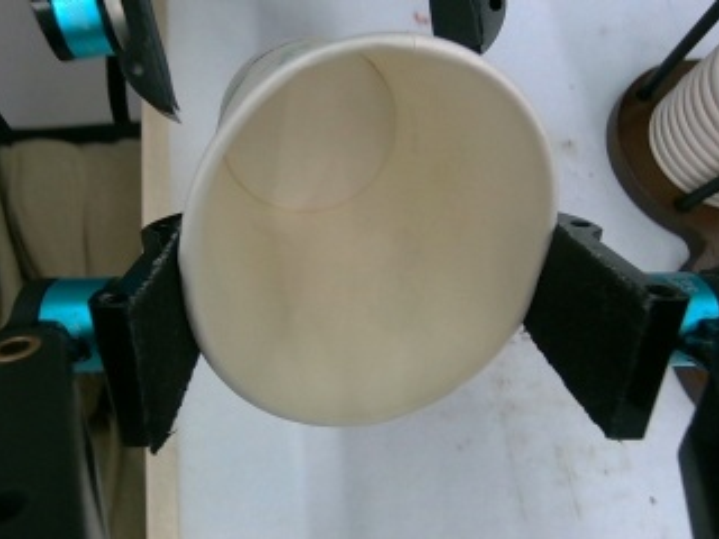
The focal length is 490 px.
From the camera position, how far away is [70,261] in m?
0.323

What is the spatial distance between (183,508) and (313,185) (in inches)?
5.88

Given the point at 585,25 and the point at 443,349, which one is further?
the point at 585,25

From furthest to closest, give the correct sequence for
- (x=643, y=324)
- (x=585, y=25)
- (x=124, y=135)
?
1. (x=124, y=135)
2. (x=585, y=25)
3. (x=643, y=324)

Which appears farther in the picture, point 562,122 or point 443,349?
point 562,122

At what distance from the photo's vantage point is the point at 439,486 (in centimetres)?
20.7

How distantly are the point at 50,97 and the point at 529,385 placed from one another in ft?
3.527

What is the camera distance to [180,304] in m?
0.082

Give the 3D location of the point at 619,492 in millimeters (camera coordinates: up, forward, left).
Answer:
(-95, 214, -109)

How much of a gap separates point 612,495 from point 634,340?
0.174 meters

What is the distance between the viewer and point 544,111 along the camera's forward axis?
0.273 metres

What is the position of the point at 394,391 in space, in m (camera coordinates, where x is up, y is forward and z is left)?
(-0.026, 0.103, -0.007)

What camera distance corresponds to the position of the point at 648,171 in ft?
0.834

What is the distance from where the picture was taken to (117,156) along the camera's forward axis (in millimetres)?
353

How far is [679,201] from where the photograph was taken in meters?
0.246

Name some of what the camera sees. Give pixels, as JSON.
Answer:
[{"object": "cup", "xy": [360, 230]}]

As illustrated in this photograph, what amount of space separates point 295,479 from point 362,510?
0.100 feet

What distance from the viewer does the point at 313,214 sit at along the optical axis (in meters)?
0.132
